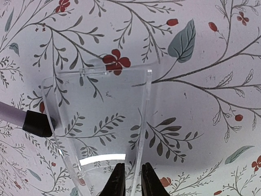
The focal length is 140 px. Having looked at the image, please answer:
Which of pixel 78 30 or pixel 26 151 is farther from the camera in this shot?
pixel 26 151

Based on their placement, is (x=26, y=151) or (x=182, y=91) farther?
(x=26, y=151)

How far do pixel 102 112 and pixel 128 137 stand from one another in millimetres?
26

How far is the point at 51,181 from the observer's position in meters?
0.123

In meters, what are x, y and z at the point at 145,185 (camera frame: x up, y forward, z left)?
(-0.047, 0.063, -0.008)

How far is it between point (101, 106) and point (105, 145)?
3.2 cm

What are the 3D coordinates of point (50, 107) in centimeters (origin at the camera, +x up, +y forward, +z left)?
(-0.9, 10.8, 7.1)

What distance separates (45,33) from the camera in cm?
10.0

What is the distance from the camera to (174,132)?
94mm

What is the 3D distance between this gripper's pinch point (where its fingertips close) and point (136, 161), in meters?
0.009

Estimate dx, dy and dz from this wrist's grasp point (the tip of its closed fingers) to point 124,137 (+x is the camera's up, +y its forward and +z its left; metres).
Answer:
(0.022, 0.007, 0.006)

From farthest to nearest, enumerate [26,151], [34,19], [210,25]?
[26,151], [34,19], [210,25]

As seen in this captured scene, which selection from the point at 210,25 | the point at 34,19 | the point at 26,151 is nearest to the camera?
the point at 210,25

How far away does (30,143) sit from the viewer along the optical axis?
119 millimetres

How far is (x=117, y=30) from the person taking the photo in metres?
0.091

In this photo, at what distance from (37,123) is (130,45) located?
9.2cm

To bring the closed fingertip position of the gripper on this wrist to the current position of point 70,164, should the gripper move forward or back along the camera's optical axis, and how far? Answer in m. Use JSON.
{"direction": "forward", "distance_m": 0.020}

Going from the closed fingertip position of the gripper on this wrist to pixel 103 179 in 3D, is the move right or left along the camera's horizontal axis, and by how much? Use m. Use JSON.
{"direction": "left", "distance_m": 0.027}

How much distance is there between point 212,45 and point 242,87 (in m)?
0.040

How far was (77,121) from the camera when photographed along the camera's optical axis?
4.13 inches

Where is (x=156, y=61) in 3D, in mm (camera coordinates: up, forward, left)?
(24, 90, -17)

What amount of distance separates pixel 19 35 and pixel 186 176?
213 millimetres

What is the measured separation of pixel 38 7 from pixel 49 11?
0.019 m

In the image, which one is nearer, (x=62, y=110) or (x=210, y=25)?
(x=210, y=25)

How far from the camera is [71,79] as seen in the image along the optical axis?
3.98 inches

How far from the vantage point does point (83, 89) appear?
0.330 feet

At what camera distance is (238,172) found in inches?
3.53
